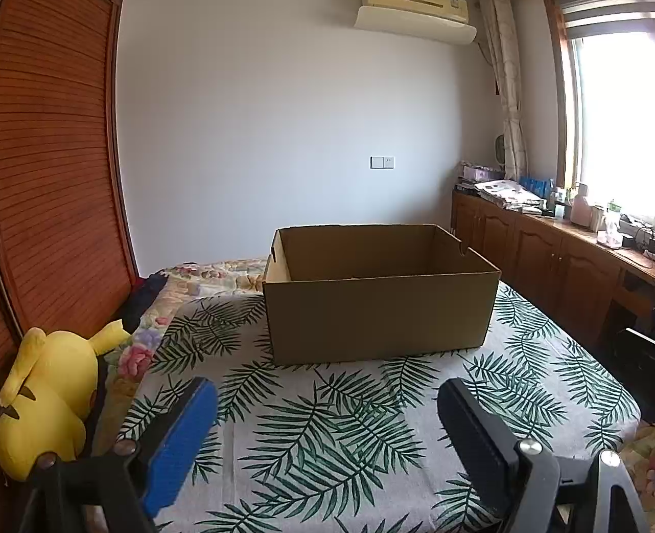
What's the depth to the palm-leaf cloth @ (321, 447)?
Roughly 0.27 m from the viewpoint.
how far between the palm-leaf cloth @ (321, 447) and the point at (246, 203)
roughly 2.02 m
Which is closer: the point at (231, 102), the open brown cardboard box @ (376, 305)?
The closer one is the open brown cardboard box @ (376, 305).
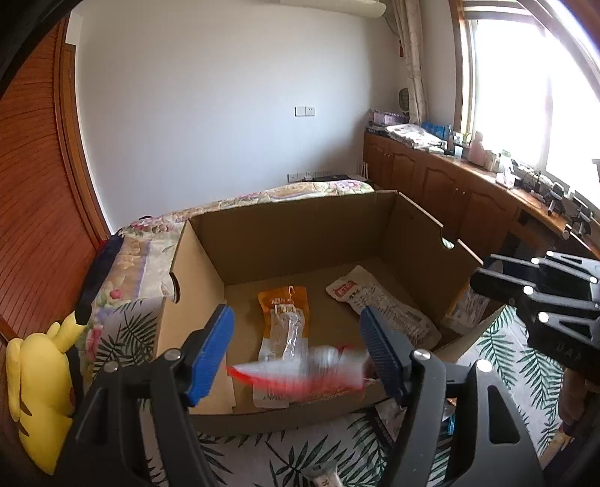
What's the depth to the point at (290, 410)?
Roughly 0.10 m from the viewpoint.
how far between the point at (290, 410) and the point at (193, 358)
roughly 0.07 m
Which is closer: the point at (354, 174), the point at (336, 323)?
The closer one is the point at (336, 323).
